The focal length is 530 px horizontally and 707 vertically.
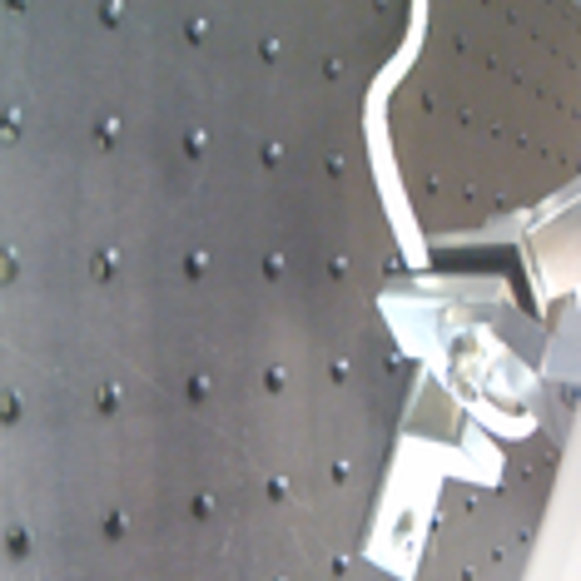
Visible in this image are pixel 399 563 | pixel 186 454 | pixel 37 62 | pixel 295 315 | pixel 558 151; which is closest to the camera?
pixel 37 62

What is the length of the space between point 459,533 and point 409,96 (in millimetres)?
135

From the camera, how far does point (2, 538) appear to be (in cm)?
10.8

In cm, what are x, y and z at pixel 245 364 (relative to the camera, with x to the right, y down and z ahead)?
(-1.3, 1.6, 14.8)

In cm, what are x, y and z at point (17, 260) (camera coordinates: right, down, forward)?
(-6.4, -0.5, 11.3)

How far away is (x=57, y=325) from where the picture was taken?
118 millimetres

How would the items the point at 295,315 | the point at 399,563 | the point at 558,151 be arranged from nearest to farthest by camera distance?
the point at 295,315, the point at 399,563, the point at 558,151

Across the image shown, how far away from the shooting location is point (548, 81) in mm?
264

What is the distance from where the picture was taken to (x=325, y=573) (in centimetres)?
16.3

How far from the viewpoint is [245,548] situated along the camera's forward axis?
14.7 centimetres

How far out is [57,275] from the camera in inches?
4.65

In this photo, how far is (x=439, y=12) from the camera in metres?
0.206

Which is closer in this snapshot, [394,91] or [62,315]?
[62,315]

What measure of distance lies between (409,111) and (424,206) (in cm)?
2.7

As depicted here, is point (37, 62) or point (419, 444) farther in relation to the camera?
point (419, 444)

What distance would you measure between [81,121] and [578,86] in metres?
0.293

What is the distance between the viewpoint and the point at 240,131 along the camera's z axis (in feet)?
0.488

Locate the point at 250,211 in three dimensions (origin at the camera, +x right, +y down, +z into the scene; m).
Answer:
(-0.011, -0.017, 0.150)

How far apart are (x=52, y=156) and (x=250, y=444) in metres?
0.080

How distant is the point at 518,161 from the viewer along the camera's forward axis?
23.9 cm

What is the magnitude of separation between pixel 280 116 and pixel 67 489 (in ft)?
0.326

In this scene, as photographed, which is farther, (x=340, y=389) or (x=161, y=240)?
(x=340, y=389)

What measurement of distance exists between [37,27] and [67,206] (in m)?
0.035
